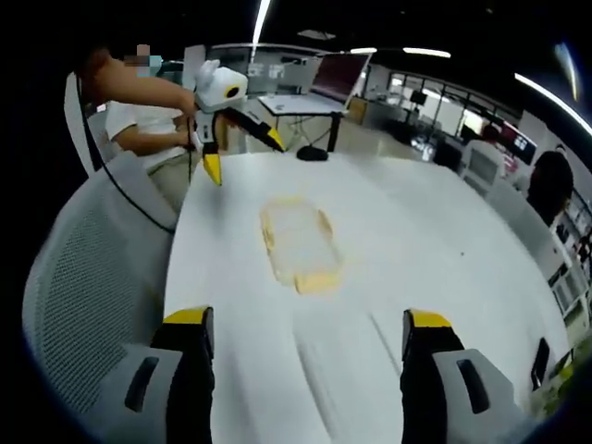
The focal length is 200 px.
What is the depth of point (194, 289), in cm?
23.2
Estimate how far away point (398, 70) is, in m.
3.798
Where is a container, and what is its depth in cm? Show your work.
Position in the image: (298, 242)
Opposite edges: (267, 253), (333, 236)
Apparent size = √((333 - 267)² + (253 - 236)²) = 68 px
True size ≈ 11.6 cm
Distance from the camera = focal length · true size / apparent size = 200 · 11.6 / 68 = 34.1 cm
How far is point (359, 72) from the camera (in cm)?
48.6
